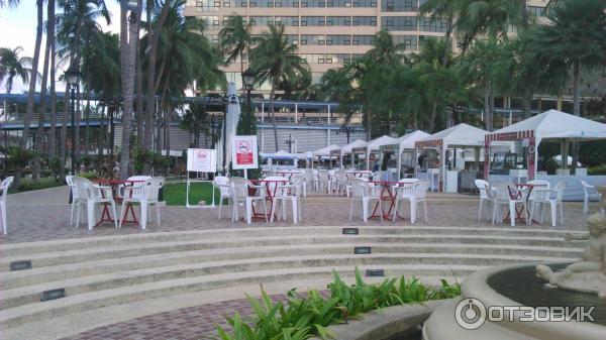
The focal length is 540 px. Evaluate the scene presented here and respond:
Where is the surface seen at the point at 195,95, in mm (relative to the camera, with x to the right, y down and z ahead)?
(-12549, -8720, 63469)

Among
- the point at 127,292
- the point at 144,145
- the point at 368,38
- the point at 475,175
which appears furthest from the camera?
the point at 368,38

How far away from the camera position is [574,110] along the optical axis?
22797mm

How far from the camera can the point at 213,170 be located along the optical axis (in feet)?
48.4

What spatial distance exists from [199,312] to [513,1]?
29218 millimetres

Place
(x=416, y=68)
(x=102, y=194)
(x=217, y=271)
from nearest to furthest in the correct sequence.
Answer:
(x=217, y=271) < (x=102, y=194) < (x=416, y=68)

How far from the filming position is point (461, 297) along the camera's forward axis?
4707 millimetres

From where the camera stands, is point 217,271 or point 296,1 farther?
point 296,1

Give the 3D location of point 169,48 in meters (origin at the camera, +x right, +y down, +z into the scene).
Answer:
(-8.87, -8.03, 36.06)

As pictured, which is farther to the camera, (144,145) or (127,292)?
(144,145)

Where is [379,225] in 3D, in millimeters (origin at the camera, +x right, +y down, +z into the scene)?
(1421, 1035, 10141)

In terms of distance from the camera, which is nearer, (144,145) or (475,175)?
(475,175)

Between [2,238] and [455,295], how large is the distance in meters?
6.32

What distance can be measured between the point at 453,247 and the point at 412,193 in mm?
2066

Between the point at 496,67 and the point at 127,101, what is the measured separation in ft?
64.6

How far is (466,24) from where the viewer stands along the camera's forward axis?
32500 millimetres

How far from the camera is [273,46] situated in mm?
50469

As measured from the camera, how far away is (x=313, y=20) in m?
67.7

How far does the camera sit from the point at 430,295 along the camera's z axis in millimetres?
6156

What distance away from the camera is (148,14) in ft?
88.1

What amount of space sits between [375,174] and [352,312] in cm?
1557

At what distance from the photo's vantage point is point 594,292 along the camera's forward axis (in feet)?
14.2

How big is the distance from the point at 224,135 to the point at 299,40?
5135 centimetres
